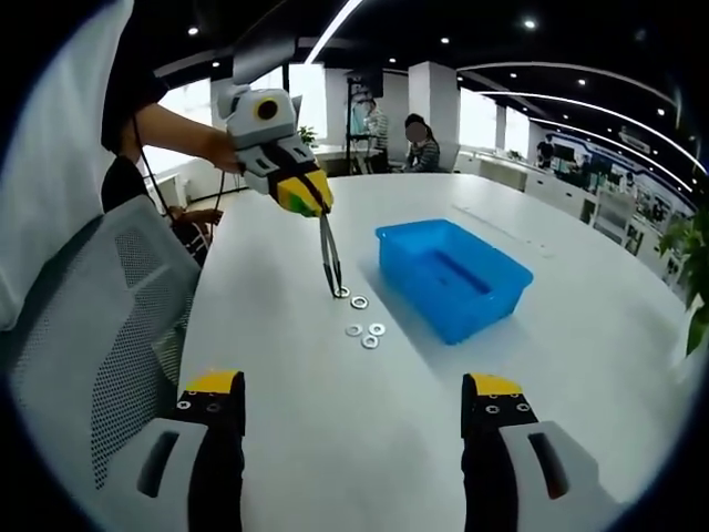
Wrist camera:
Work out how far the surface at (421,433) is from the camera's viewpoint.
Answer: roughly 130 millimetres
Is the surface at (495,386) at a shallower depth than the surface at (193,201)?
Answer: yes
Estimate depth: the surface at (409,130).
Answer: roughly 2075 millimetres
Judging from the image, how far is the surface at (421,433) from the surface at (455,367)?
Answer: roughly 69 millimetres
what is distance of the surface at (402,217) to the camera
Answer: roughly 477 millimetres
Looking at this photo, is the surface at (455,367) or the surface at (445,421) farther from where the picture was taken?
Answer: the surface at (455,367)
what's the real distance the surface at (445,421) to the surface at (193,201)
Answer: roughly 5020 millimetres
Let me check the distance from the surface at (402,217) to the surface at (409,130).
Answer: roughly 2142 millimetres
